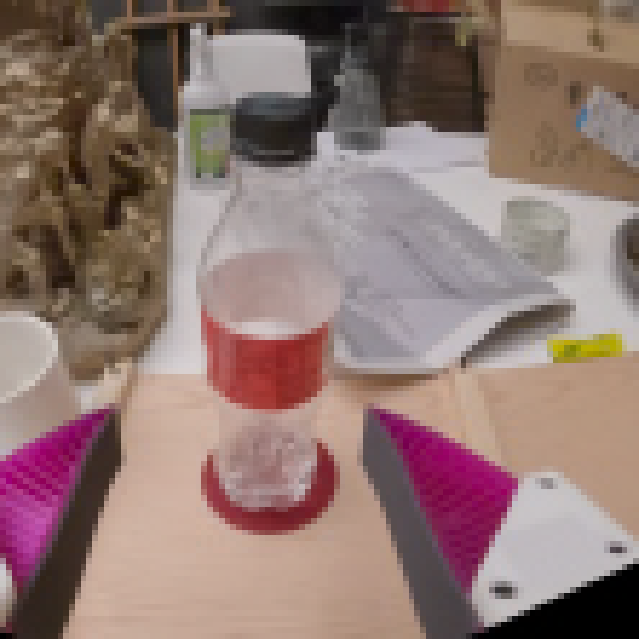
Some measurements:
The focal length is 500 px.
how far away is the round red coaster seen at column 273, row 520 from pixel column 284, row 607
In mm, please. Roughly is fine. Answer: Close to 59 mm.
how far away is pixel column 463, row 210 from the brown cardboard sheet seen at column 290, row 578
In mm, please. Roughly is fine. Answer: Close to 520 mm.
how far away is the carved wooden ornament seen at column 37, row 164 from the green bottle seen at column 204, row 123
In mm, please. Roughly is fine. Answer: Close to 318 mm.
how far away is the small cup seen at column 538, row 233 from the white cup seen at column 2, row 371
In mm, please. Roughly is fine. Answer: Close to 518 mm.
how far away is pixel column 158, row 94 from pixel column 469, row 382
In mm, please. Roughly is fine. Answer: Close to 2186 mm.
